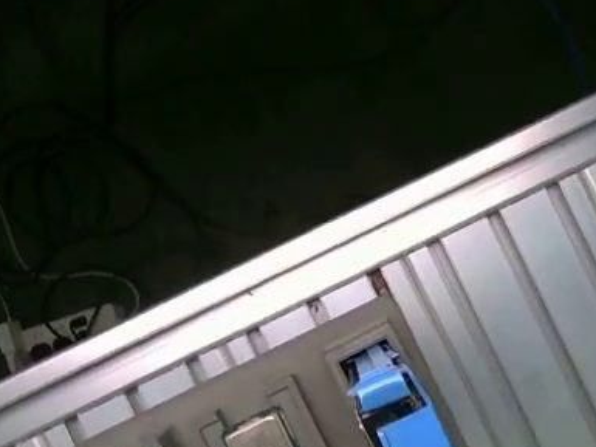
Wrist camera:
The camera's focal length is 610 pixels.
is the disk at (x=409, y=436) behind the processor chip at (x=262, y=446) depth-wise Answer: Nope.
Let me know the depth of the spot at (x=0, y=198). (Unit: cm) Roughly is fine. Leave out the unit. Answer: 127
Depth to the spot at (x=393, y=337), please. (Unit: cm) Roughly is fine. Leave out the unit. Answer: 34
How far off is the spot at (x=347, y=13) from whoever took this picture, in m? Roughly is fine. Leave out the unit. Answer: 1.23
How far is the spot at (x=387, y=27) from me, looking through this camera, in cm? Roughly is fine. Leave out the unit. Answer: 122
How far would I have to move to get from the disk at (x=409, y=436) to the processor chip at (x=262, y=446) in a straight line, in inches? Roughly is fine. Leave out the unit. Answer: 6
